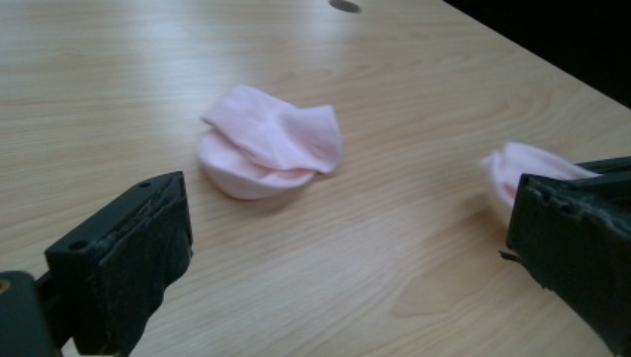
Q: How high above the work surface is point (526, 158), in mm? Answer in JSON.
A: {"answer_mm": 50}
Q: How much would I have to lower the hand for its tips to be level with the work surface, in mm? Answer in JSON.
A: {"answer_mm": 77}
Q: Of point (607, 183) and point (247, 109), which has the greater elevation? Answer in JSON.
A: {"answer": "point (607, 183)"}
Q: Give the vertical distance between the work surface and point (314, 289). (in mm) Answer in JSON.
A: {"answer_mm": 0}
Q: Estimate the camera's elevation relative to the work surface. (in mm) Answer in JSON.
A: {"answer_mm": 155}
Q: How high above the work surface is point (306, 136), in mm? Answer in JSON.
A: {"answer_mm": 16}
